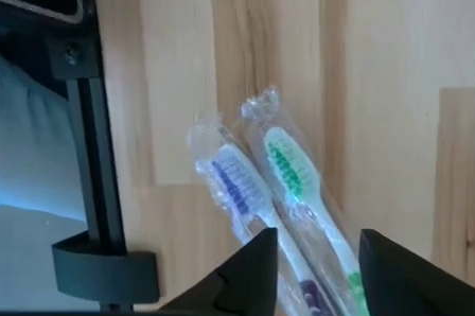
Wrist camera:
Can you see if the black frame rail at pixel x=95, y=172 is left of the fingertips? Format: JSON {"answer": true}
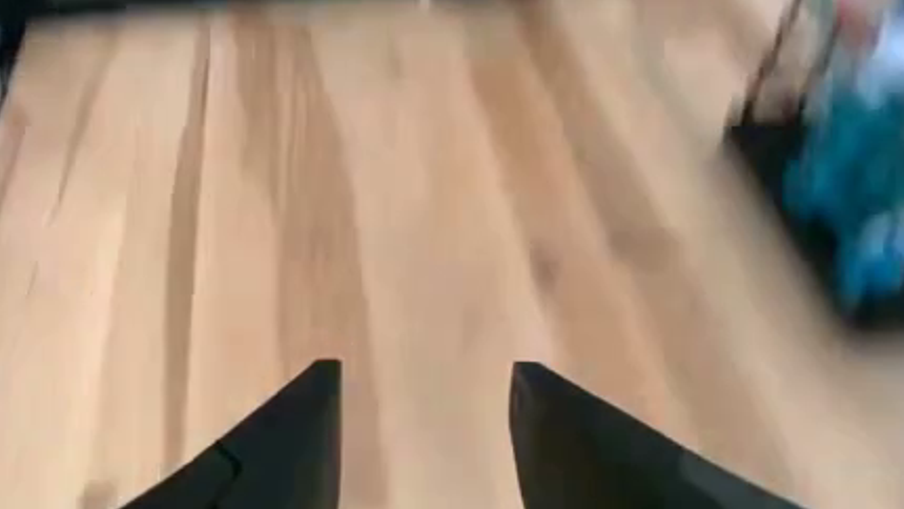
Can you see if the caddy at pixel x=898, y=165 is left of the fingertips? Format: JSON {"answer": false}
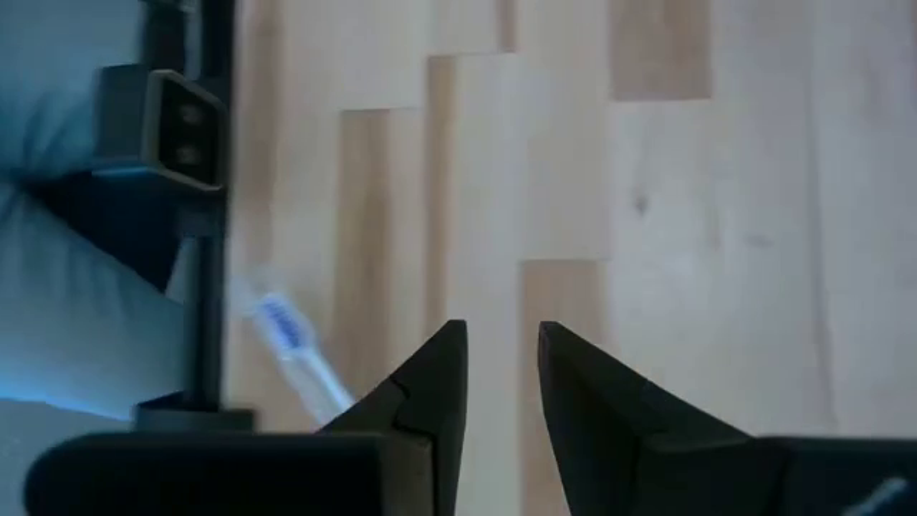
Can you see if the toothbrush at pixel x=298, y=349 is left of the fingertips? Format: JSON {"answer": true}
